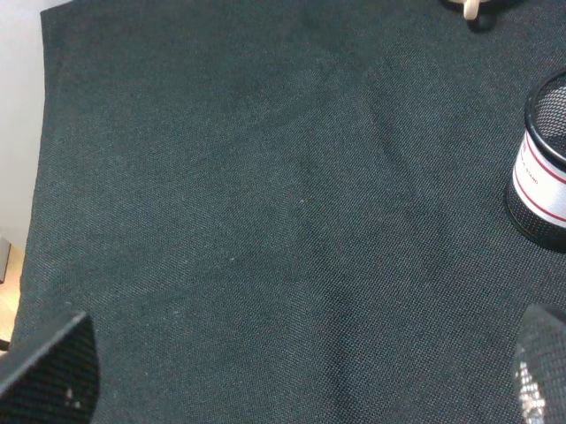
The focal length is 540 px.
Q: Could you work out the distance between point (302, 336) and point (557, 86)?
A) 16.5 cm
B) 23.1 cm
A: B
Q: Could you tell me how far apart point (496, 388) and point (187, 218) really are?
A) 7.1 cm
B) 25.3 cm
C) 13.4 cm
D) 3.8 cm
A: B
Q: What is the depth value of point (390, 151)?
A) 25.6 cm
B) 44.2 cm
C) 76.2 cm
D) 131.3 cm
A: B
